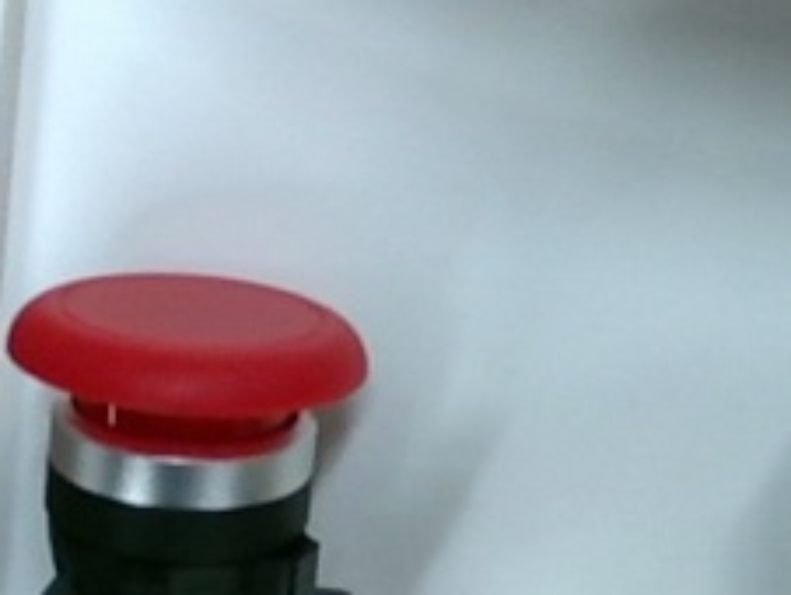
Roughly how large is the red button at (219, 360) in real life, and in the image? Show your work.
True size ≈ 4.0 cm
Edge pixels: (8, 341), (367, 374)
Apparent size = √((367 - 8)² + (374 - 341)²) = 361 px
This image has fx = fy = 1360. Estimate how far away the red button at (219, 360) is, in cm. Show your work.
Depth = focal length × true size / apparent size = 1360 × 4.0 / 361 = 15.1 cm
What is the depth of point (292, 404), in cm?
14.6
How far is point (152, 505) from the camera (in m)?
0.145
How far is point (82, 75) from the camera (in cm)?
16.1
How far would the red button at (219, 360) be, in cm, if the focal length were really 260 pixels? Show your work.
Depth = focal length × true size / apparent size = 260 × 4.0 / 361 = 2.9 cm
